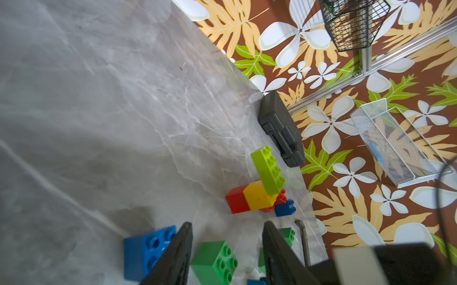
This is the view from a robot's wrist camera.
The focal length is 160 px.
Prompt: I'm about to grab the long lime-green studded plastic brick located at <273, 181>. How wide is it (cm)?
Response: Approx. 3.3 cm.

